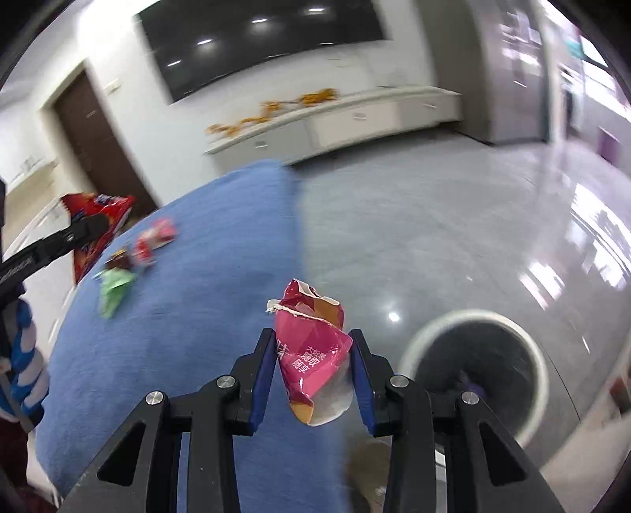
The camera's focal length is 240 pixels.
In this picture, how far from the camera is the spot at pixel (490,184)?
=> The spot at pixel (490,184) sits about 93.5cm away.
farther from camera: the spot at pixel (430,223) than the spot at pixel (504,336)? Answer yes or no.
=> yes
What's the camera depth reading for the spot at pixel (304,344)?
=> It's roughly 10.0cm from the lens.
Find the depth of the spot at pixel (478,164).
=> Roughly 108.3cm.
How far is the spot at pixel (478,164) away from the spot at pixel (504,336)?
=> It's about 128.5cm.
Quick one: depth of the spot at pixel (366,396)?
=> Maybe 7.5cm.
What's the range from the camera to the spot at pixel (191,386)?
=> Somewhere near 15.8cm.
